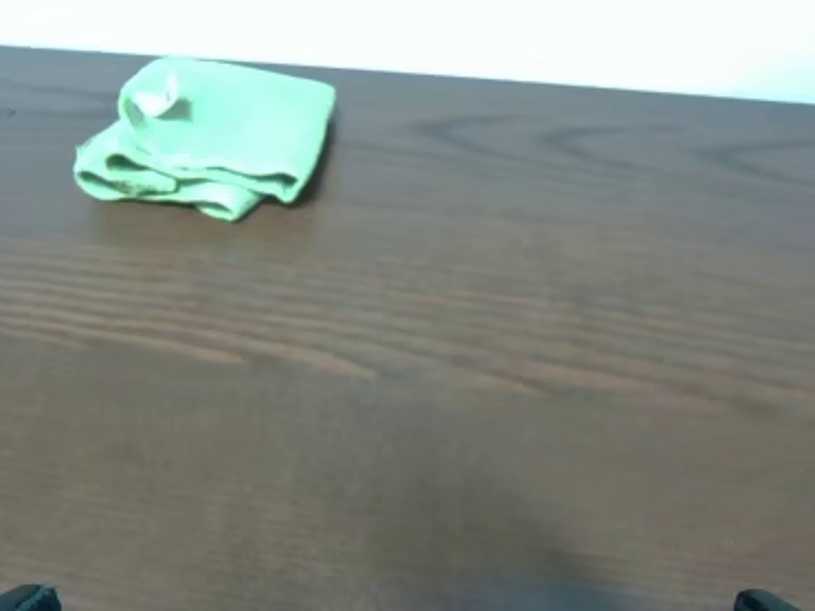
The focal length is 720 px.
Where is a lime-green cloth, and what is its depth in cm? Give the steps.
Position in the image: (214, 139)
Edges: (115, 123), (316, 157)
Apparent span = sqrt((316 - 115)^2 + (157 - 123)^2) = 204 px
Real span: about 11.9 cm
Depth = focal length * real span / apparent span = 720 * 11.9 / 204 = 42.0 cm
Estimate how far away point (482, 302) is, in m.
0.367
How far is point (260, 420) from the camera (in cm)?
30.5
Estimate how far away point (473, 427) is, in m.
0.305
